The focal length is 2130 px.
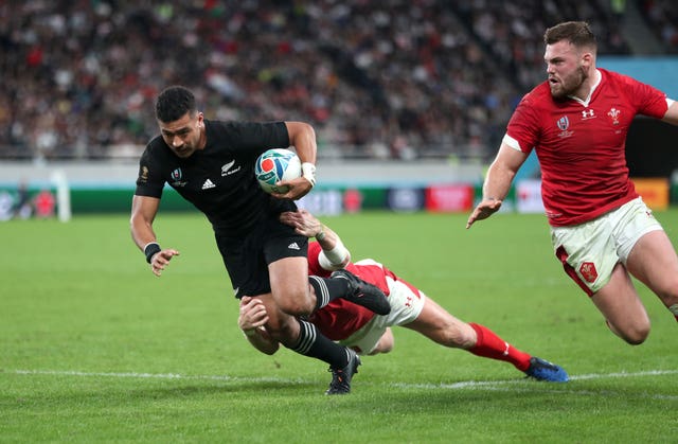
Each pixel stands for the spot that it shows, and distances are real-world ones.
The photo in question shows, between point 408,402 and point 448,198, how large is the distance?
52039mm

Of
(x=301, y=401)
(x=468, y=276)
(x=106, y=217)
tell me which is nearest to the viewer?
(x=301, y=401)

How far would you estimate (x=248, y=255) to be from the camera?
14992mm

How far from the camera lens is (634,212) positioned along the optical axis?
1410 cm

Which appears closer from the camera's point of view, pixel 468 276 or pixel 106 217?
pixel 468 276

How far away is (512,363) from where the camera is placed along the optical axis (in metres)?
16.1

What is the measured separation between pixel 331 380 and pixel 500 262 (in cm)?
2022

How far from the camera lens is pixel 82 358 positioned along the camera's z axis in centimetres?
1797

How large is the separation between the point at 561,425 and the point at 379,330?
3.40m

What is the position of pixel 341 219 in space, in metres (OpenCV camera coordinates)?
(0.07, -0.06, 57.06)

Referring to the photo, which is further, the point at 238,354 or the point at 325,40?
the point at 325,40

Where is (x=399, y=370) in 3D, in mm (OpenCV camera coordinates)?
(480, 1169, 16766)

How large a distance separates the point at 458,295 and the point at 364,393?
1275 cm

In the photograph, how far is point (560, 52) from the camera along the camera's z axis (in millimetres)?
13945

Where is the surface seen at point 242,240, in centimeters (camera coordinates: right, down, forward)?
(-69, 13, 1513)

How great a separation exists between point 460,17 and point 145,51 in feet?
44.9

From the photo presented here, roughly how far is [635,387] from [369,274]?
204 cm

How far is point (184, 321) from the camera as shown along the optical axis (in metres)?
23.0

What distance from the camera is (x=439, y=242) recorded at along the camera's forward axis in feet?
143

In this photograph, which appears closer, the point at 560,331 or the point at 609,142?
the point at 609,142

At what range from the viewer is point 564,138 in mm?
14094

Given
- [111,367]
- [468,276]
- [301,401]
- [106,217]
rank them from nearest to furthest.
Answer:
1. [301,401]
2. [111,367]
3. [468,276]
4. [106,217]

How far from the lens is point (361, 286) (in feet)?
47.4
